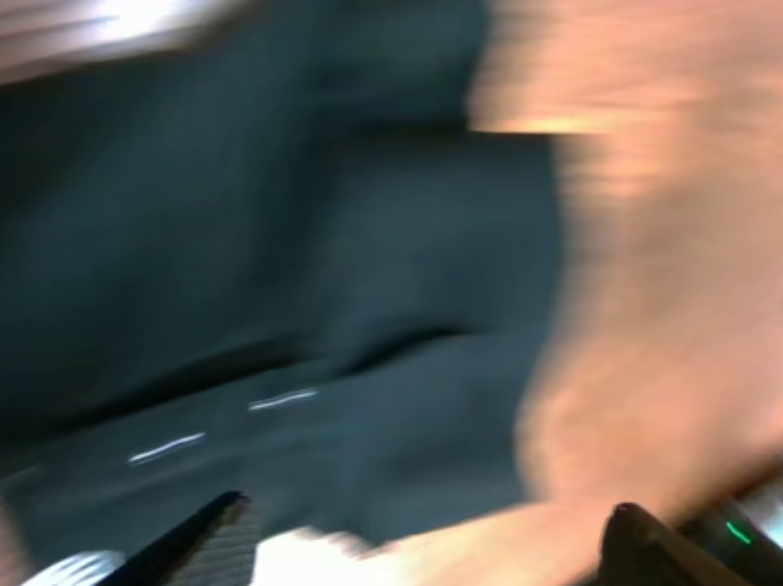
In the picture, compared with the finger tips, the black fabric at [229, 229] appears higher.
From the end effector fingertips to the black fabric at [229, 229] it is 14.4 cm.
